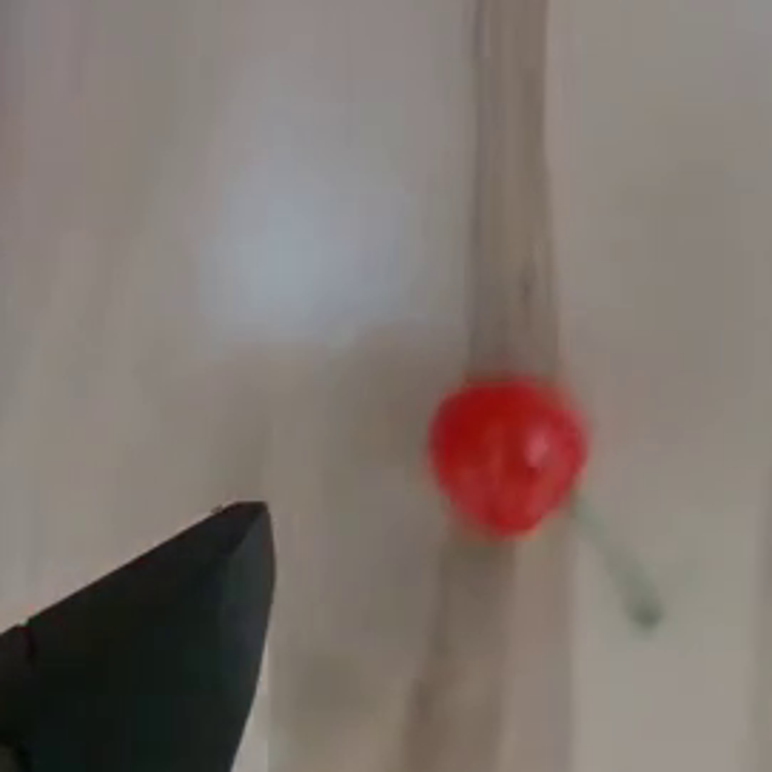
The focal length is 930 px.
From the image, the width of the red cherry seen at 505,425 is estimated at twenty-four millimetres.
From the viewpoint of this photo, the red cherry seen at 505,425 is one hundred forty-six millimetres away.
